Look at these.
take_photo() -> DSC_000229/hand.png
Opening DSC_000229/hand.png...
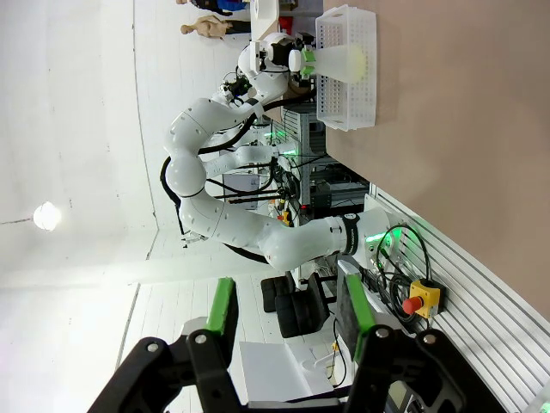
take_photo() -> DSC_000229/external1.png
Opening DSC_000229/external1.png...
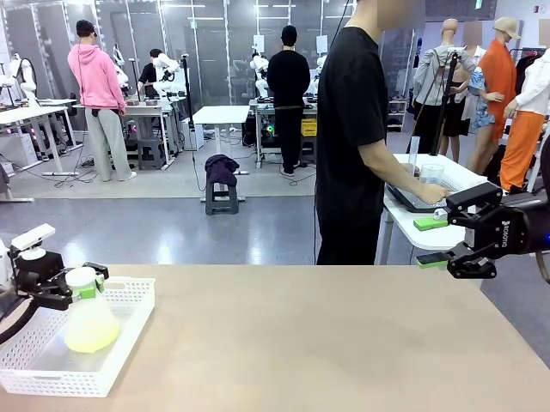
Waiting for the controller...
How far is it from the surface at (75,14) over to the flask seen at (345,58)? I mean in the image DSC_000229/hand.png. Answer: About 424 cm apart.
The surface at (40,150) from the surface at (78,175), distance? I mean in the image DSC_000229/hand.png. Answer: About 75 cm apart.
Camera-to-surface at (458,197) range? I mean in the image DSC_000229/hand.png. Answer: It's 43 cm away.
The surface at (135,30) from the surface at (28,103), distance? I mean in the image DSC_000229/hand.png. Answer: It's about 184 cm.
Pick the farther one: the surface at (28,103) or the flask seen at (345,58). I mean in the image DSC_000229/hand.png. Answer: Probably the surface at (28,103).
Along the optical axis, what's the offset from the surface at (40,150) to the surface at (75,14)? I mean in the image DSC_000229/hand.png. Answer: Roughly -61 cm.
